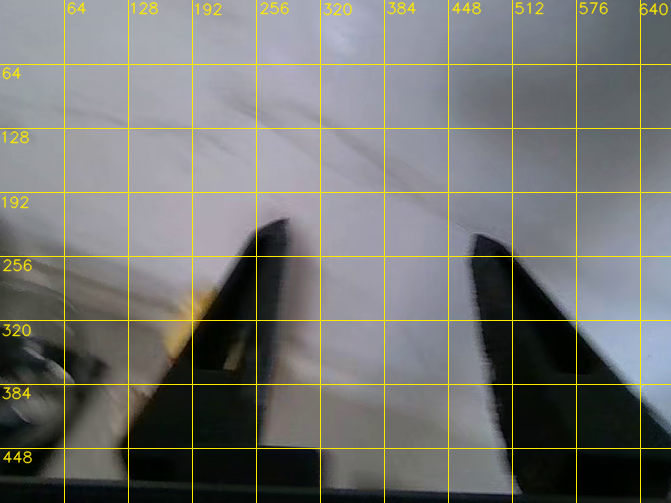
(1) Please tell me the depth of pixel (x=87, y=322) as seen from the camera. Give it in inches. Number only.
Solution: 20.6
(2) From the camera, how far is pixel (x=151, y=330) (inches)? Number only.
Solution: 21.1
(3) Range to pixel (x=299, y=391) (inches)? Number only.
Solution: 20.4
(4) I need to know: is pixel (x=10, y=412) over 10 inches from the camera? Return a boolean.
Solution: True
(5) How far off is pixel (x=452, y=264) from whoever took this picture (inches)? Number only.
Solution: 15.4
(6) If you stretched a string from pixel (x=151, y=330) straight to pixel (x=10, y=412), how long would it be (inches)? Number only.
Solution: 6.1
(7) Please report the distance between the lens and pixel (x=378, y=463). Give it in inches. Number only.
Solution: 19.0
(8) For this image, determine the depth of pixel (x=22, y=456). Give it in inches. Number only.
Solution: 17.3
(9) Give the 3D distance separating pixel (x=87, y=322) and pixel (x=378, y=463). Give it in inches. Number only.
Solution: 14.4
